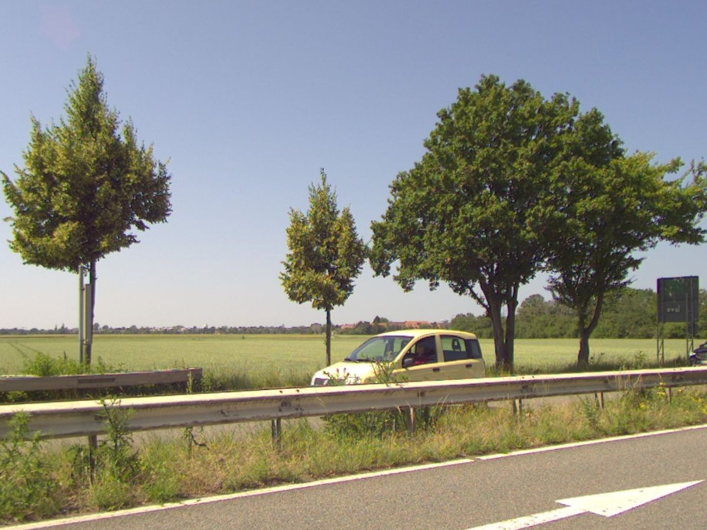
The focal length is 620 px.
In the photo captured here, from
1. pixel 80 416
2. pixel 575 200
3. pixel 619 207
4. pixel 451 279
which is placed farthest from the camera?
pixel 451 279

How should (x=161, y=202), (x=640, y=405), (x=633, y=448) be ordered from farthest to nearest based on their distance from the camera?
1. (x=161, y=202)
2. (x=640, y=405)
3. (x=633, y=448)

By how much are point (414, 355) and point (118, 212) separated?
43.1 ft

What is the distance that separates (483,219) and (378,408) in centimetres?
2192

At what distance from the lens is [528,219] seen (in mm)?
27593

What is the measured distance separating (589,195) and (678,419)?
1960cm

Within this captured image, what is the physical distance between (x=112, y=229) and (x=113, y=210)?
2.37 feet

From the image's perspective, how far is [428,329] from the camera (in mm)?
12332

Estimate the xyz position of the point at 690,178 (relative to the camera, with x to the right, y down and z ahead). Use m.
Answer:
(15.49, -3.76, 32.00)

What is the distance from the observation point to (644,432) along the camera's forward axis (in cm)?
862

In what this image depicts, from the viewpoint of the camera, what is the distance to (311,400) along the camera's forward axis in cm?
687

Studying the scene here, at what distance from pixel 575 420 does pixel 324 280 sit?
1598 centimetres

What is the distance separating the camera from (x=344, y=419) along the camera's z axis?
7.24 meters

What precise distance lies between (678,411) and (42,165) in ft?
57.7

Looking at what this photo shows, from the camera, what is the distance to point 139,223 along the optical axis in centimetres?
2104

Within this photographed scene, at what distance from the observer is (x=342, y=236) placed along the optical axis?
24.7 meters

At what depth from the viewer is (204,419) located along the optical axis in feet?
20.2

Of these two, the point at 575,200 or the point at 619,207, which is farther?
the point at 619,207

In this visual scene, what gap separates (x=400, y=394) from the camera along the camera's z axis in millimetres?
7742

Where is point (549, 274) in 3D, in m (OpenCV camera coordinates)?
(10.27, 0.58, 35.10)

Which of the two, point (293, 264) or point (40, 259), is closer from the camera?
point (40, 259)

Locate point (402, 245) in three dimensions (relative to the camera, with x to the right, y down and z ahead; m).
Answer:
(2.16, -0.86, 29.54)

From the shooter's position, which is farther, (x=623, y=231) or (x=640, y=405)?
(x=623, y=231)
